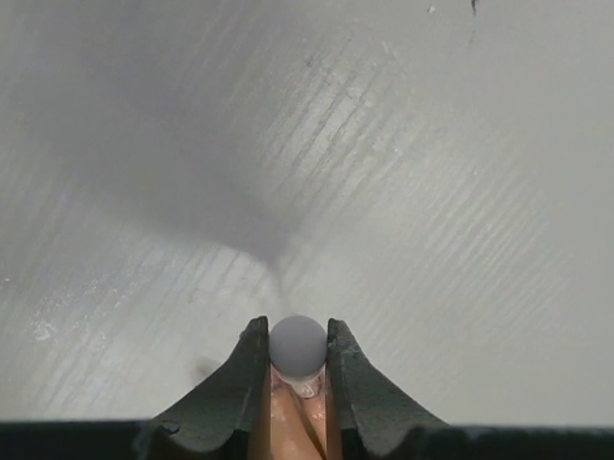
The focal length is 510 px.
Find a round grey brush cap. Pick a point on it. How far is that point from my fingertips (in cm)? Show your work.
Where the fingertips would meet: at (300, 329), depth ≈ 14.9 cm
Round grey brush cap: at (297, 337), depth ≈ 13.3 cm
Ahead = object depth − fingertip depth = 13.3 − 14.9 = -1.6 cm
Right of the fingertips ≈ -0.1 cm
Down from the fingertips ≈ 0.0 cm
Distance = √(ahead² + right² + down²) = √((-1.6)² + (-0.1)² + 0.0²) = 1.6 cm
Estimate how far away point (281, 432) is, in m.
0.185
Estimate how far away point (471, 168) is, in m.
0.168
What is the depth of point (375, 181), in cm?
16.4
